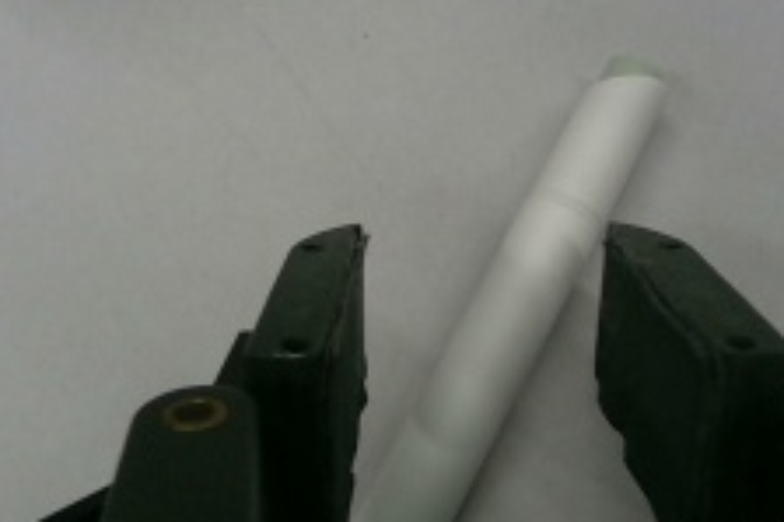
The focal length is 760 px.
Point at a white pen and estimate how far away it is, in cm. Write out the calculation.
Location: (502, 324)
Endpoints: (444, 351), (518, 391)
Size in pixels = sqrt((518 - 444)^2 + (391 - 351)^2) = 84 px
Physical size ≈ 1.3 cm
Depth = focal length * physical size / size in pixels = 760 * 1.3 / 84 = 11.8 cm
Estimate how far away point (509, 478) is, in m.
0.115
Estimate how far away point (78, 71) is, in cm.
15.3
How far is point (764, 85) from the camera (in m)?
0.131
